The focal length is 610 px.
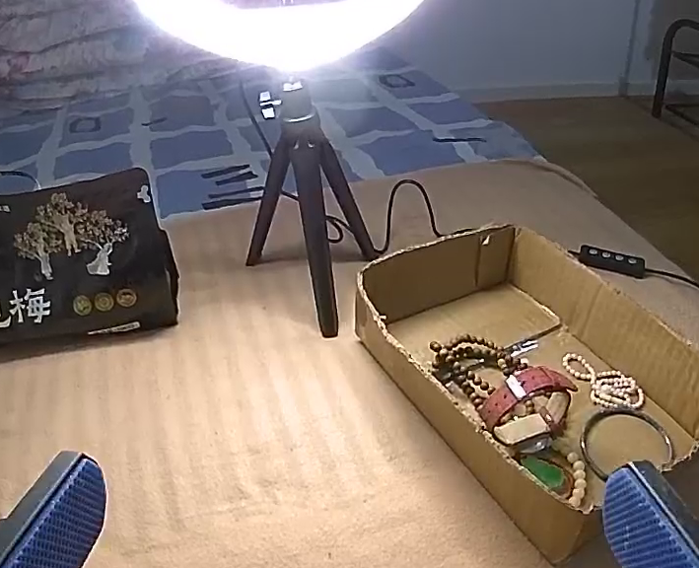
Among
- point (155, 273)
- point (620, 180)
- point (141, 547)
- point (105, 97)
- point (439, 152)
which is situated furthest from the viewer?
point (620, 180)

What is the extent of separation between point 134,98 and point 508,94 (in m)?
1.35

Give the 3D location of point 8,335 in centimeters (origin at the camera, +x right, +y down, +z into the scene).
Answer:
(-29.4, 4.4, 46.3)

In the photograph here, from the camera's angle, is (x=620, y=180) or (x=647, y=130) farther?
(x=647, y=130)

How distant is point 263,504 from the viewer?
366 millimetres

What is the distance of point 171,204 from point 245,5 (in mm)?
364

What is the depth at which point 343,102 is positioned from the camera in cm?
102.1

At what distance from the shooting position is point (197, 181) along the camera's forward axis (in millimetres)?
770

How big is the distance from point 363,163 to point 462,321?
0.37 meters

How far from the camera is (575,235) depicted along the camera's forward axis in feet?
2.06

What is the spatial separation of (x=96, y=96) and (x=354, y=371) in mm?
917

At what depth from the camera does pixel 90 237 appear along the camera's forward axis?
1.497ft

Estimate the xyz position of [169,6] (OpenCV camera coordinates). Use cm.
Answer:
(-12.7, -19.6, 38.4)

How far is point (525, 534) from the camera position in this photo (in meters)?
0.34

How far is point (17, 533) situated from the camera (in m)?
0.08

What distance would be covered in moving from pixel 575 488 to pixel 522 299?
20.5 cm

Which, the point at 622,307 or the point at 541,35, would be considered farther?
the point at 541,35

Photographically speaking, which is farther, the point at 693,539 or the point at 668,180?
the point at 668,180

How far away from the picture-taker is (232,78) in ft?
3.76

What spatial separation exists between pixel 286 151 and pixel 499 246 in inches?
7.92

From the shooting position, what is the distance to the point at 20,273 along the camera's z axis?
0.45 meters

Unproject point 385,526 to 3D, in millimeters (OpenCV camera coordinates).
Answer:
(22, 147, 349)

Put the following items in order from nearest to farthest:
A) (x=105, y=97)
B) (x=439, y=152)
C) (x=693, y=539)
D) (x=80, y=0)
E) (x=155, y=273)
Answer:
(x=693, y=539) < (x=155, y=273) < (x=439, y=152) < (x=80, y=0) < (x=105, y=97)
